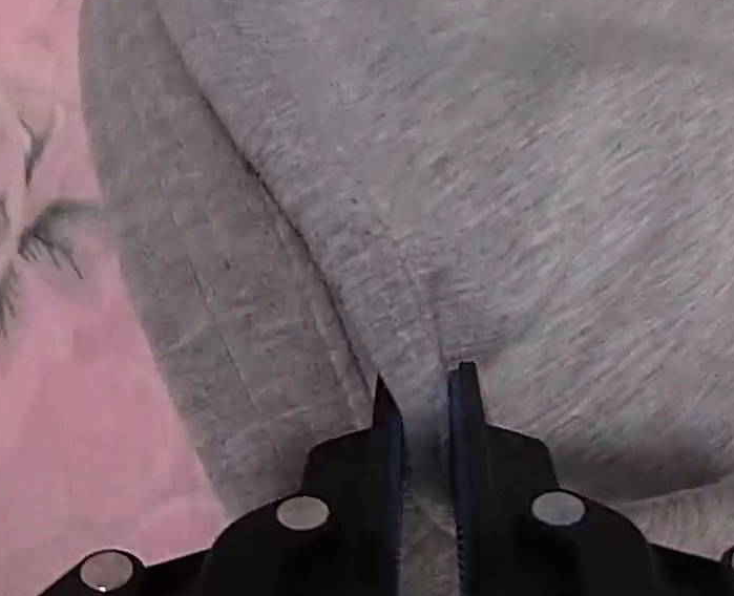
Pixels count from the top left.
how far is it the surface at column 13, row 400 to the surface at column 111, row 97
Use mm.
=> 77 mm.
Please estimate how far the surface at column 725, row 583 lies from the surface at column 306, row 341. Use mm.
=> 86 mm.
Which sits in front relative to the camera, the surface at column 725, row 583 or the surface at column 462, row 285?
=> The surface at column 725, row 583.
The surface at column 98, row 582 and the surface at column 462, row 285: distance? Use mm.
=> 93 mm.
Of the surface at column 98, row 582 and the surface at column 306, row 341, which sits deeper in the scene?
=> The surface at column 306, row 341.
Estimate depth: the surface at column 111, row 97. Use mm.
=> 148 mm.
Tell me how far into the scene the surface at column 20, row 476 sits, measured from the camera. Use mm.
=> 117 mm.
